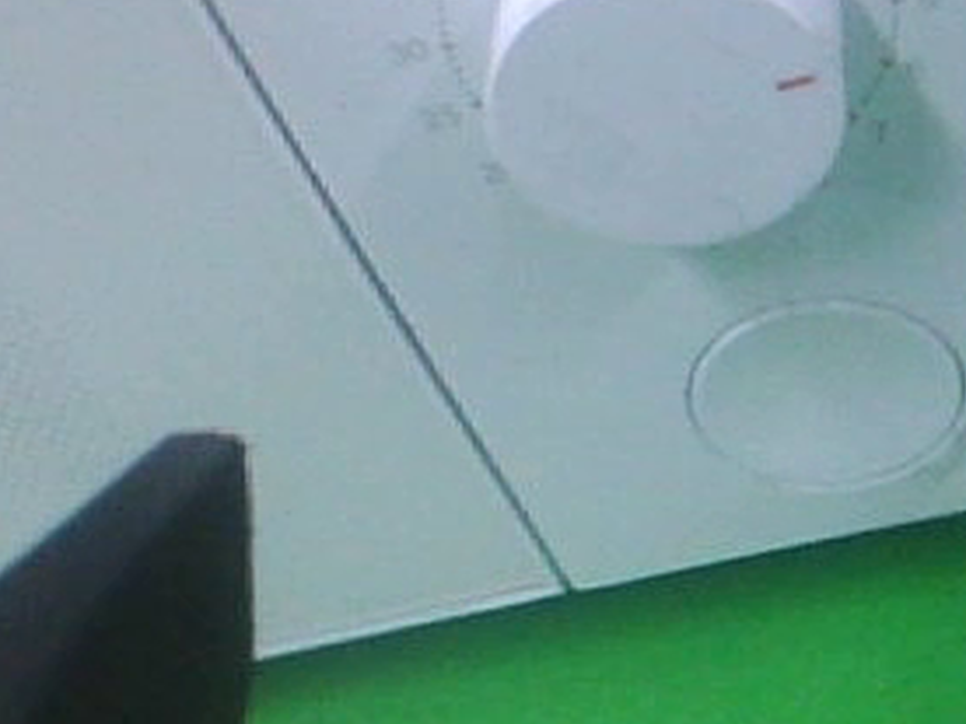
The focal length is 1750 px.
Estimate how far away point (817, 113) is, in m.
0.17
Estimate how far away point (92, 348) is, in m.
0.21
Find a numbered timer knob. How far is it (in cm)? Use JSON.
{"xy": [670, 15], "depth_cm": 16.4}
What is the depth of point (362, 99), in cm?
18.9
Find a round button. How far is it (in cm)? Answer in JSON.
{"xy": [834, 393], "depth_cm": 21.4}
